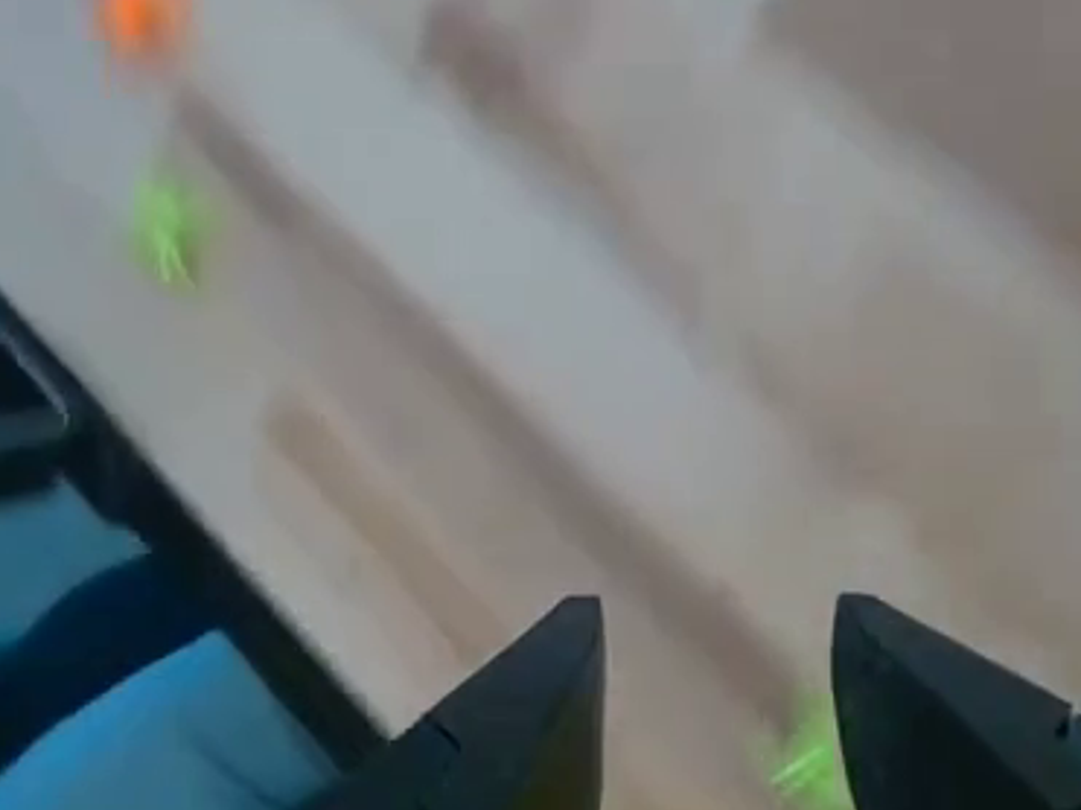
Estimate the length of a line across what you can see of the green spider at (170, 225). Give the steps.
Actual size ≈ 2.8 cm
Edge pixels: (170, 176), (170, 284)
Apparent size = 284 − 176 = 108 px
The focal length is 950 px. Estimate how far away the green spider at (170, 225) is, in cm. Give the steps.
Distance from the camera = focal length × actual size / apparent size = 950 × 2.8 / 108 = 24.6 cm
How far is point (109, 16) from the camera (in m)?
0.247
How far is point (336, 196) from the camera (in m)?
0.224
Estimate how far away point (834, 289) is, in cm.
17.7
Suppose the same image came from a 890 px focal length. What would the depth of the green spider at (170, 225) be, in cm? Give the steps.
Distance from the camera = focal length × actual size / apparent size = 890 × 2.8 / 108 = 23.1 cm
